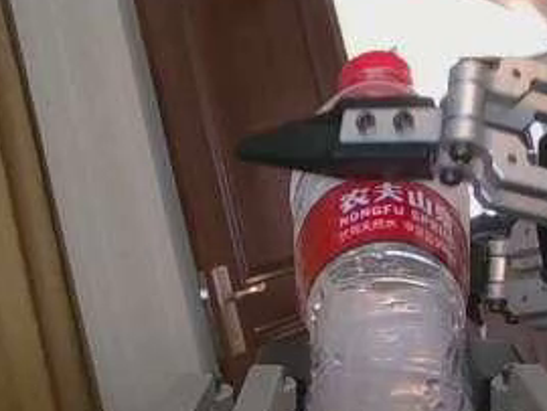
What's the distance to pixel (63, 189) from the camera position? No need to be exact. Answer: Pixel (63, 189) sits about 2.4 metres away.
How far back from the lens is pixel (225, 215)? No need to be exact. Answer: It's 2.2 metres away.
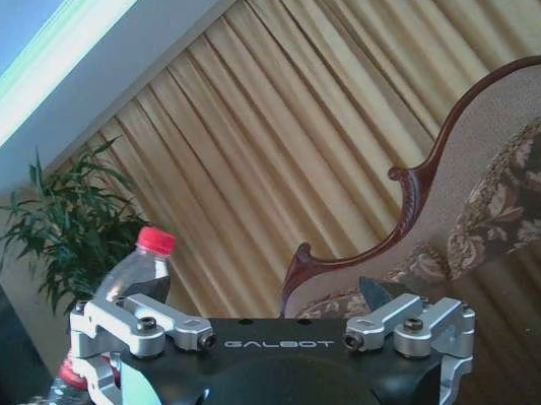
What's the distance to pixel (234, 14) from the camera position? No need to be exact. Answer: Pixel (234, 14) sits about 2.4 metres away.
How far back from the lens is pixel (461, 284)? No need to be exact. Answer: It's 1.4 metres away.
